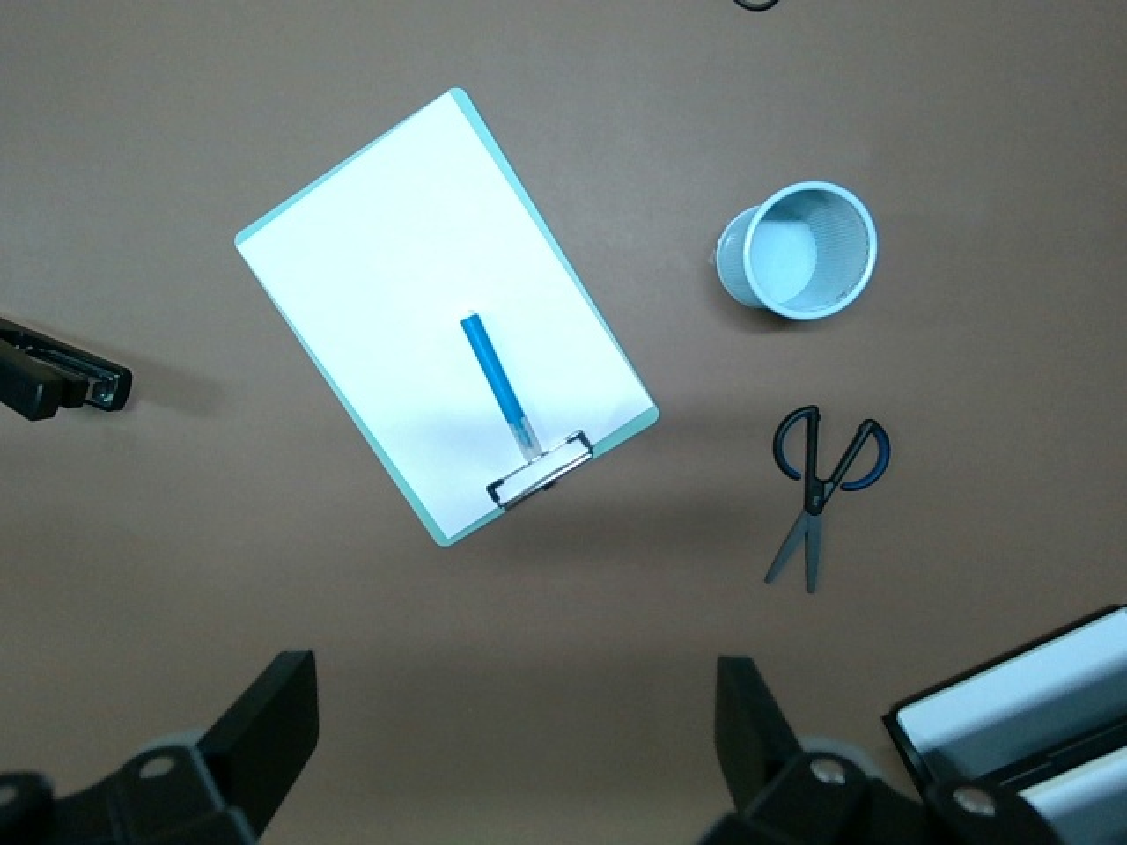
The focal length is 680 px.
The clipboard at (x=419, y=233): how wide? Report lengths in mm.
roughly 221 mm
